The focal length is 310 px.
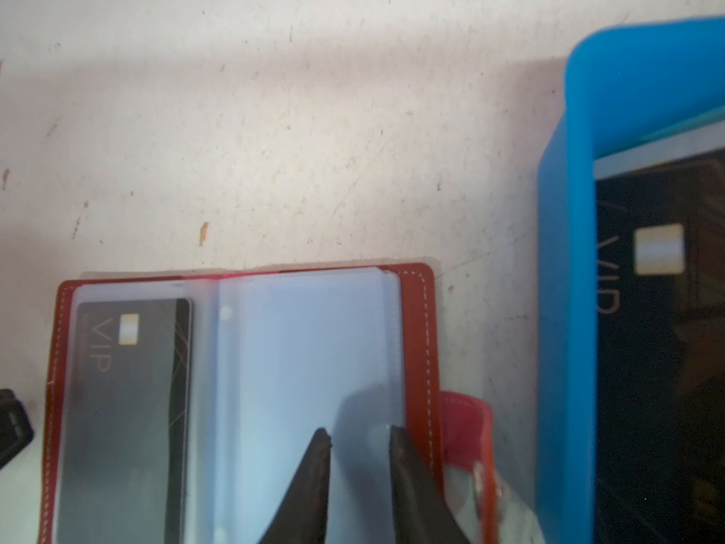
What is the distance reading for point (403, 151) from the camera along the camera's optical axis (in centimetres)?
11.7

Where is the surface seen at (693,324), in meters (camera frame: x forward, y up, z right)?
(0.065, -0.010, 0.069)

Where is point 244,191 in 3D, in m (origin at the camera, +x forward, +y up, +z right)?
(0.127, 0.032, -0.050)

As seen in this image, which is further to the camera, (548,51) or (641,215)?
(548,51)

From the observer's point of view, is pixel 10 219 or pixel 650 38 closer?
pixel 650 38

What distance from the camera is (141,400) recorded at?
0.115m

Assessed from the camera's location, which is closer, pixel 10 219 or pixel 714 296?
pixel 714 296

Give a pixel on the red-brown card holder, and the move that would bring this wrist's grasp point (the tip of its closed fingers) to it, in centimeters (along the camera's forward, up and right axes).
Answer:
[418, 330], offset (1.1, 3.1, 2.2)

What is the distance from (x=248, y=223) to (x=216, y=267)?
2.2 cm

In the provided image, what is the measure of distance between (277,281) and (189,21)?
0.130m

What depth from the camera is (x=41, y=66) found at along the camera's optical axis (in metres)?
0.157

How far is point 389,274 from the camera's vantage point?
109 millimetres

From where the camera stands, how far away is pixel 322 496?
7.2 centimetres

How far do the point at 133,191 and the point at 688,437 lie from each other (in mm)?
197

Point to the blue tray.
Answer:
(565, 282)

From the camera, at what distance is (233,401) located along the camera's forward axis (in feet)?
0.366

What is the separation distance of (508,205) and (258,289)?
0.311 ft

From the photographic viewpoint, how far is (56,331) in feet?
0.424

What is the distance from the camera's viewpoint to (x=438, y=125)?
0.381 feet
